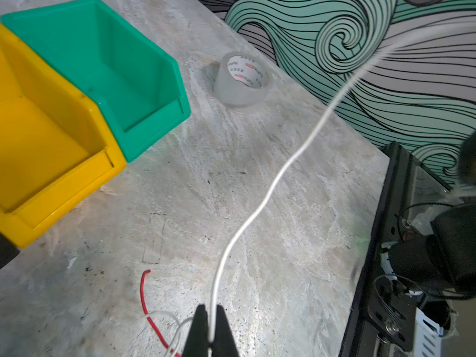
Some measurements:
* **the tape roll at column 242, row 86 breadth (millimetres):** 90
* **depth to the yellow bin at column 11, row 138 (millimetres):** 249
* **the tape roll at column 242, row 86 camera range (millimetres):** 350
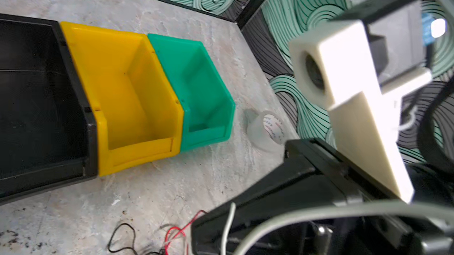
* **depth to the green bin at column 206, row 101 (millimetres):** 476
* **the yellow bin at column 132, row 98 camera range (millimetres):** 407
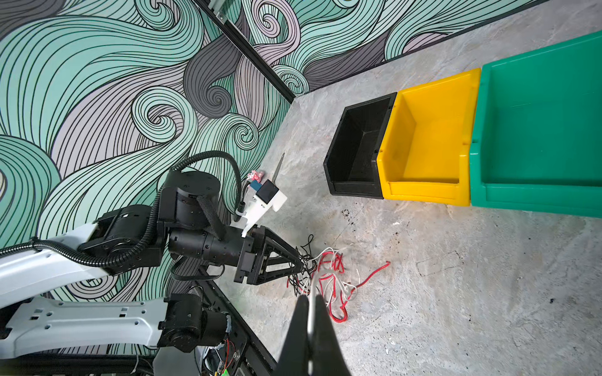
* **depth to the yellow bin at column 425, row 146 (millimetres):** 382
* **the green bin at column 536, row 148 camera range (millimetres):** 275
